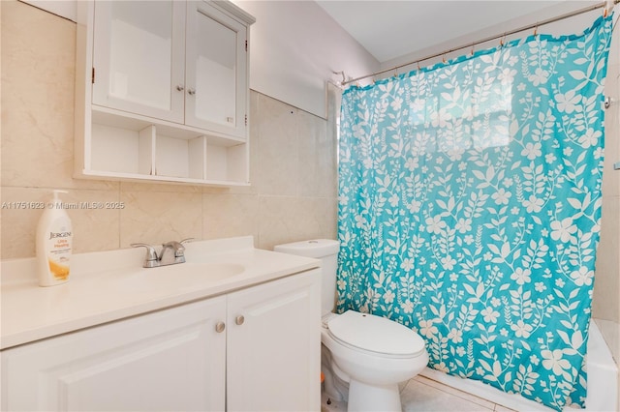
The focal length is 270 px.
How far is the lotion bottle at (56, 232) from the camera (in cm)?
80.7
